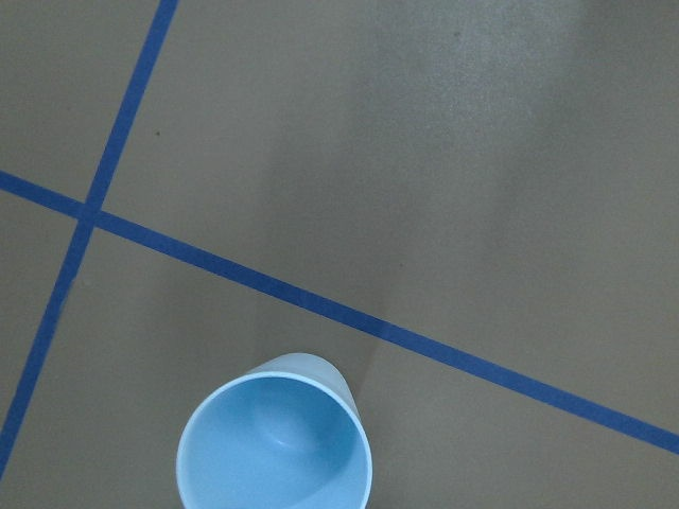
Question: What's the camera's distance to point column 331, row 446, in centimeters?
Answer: It's about 26.2 cm away.

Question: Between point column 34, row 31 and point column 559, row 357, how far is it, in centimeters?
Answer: Somewhere around 34.5 cm.

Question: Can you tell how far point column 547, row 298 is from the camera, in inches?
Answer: The depth is 10.5 in.

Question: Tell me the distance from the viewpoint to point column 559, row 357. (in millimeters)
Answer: Around 266 mm.

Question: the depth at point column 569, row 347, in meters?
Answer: It's roughly 0.266 m from the lens.

